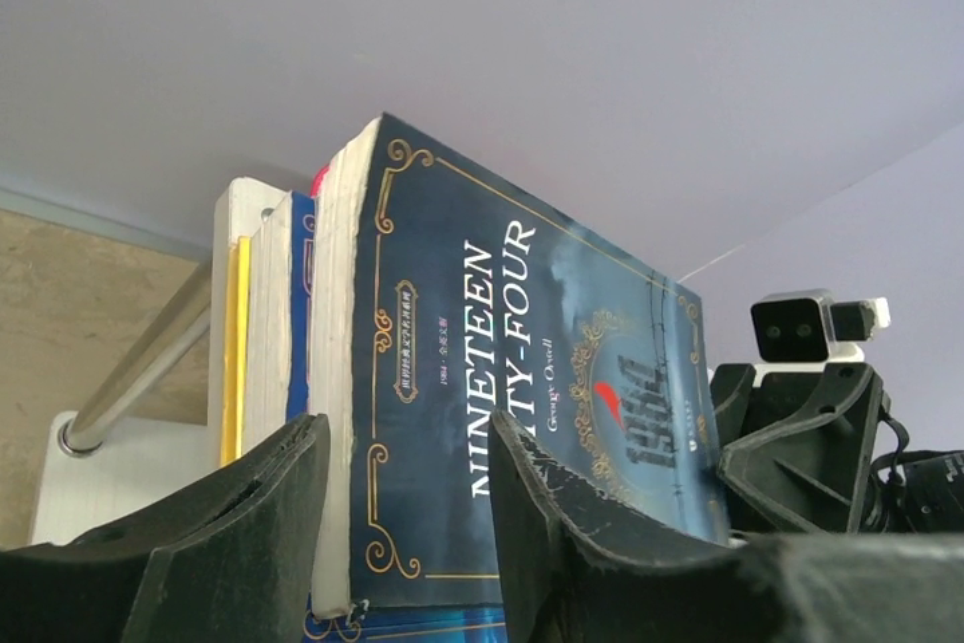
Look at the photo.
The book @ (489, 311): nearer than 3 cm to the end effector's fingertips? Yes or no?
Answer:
no
